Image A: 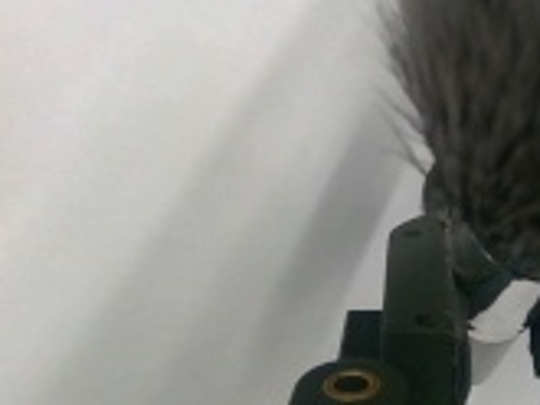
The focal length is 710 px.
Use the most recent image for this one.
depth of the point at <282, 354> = 21.7 cm.
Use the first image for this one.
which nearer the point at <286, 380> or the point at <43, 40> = The point at <286, 380>.
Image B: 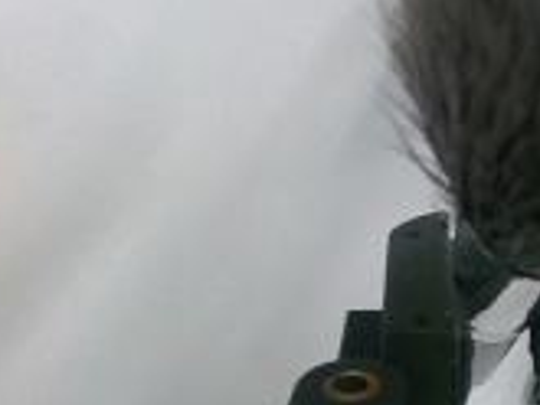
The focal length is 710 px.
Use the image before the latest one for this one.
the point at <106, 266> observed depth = 23.3 cm.
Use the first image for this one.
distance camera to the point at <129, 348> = 21.9 cm.
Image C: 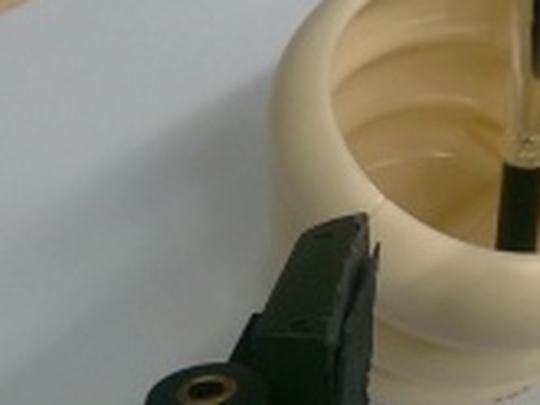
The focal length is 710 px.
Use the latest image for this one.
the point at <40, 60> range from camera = 27.8 cm.
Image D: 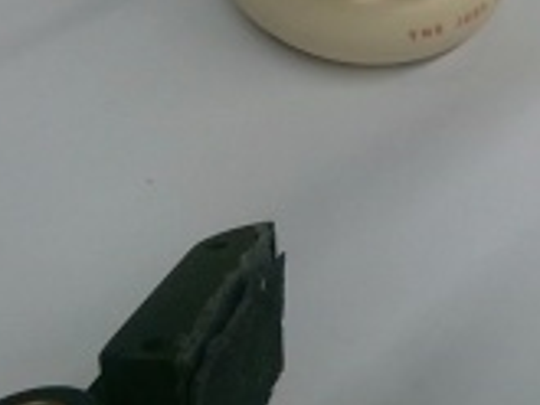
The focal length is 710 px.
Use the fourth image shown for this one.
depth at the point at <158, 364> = 7.1 cm.
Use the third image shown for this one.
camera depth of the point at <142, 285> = 23.6 cm.
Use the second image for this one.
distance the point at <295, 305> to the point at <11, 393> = 8.4 cm.
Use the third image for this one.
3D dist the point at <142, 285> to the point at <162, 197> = 3.1 cm.
